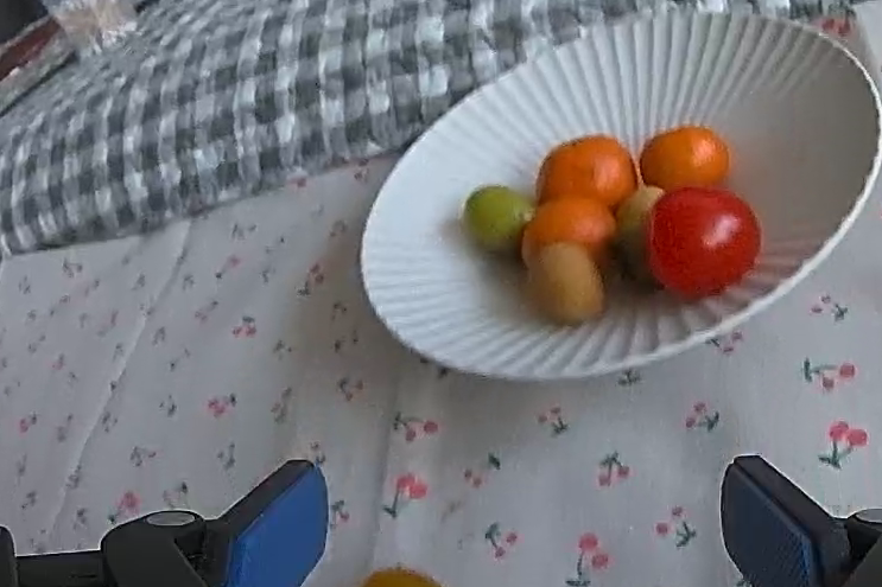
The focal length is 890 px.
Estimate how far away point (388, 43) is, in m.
0.48
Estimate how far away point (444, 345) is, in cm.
30.3
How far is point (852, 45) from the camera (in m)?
0.37
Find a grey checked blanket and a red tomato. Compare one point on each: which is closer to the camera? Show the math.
Grey checked blanket: pixel (317, 23), depth: about 51.6 cm
Red tomato: pixel (705, 237), depth: about 27.8 cm
Comparison: 27.8 < 51.6
Closer: red tomato
